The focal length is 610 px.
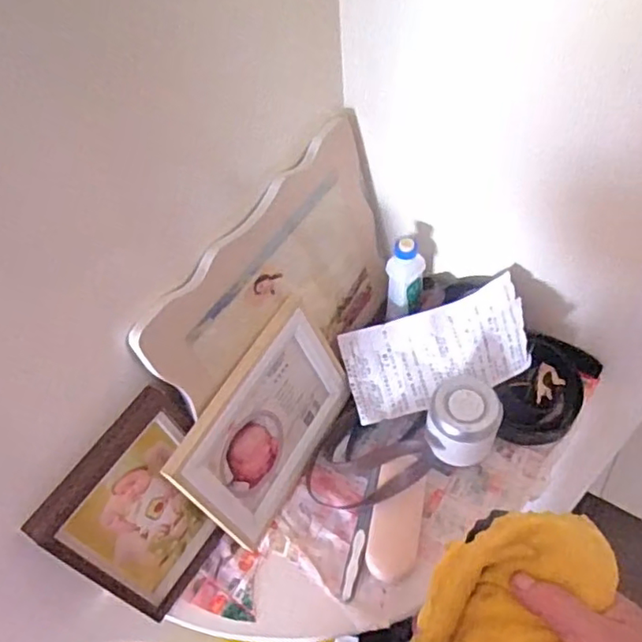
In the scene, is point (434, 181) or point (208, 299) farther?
point (434, 181)

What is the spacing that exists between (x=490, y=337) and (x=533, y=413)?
0.320 feet

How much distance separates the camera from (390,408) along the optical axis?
2.258 ft

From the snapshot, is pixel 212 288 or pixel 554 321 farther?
pixel 554 321

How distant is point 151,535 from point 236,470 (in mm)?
99

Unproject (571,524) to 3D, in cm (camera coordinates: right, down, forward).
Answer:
(16.1, 13.0, 39.0)

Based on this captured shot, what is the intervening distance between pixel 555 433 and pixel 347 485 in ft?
0.78

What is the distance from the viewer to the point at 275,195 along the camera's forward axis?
0.57 m

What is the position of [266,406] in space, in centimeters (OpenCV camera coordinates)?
(-5.5, 8.6, 61.0)

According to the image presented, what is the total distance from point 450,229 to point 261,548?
1.336ft

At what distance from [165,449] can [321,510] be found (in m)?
0.20

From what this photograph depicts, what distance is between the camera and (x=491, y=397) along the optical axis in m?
0.61

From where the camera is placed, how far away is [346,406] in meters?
0.70

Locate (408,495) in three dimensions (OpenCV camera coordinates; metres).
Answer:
(0.090, 0.180, 0.626)

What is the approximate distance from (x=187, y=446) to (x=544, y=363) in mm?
406

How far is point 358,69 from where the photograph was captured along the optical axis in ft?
2.01

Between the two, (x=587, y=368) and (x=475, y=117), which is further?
(x=587, y=368)

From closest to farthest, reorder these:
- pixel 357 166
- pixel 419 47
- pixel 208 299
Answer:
pixel 208 299
pixel 419 47
pixel 357 166

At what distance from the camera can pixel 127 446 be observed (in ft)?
1.69

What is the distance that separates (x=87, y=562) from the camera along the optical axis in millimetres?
515

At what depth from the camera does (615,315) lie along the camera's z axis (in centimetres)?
64.4

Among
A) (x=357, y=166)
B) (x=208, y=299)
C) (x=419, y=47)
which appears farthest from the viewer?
(x=357, y=166)

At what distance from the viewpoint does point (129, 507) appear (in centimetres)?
54.4
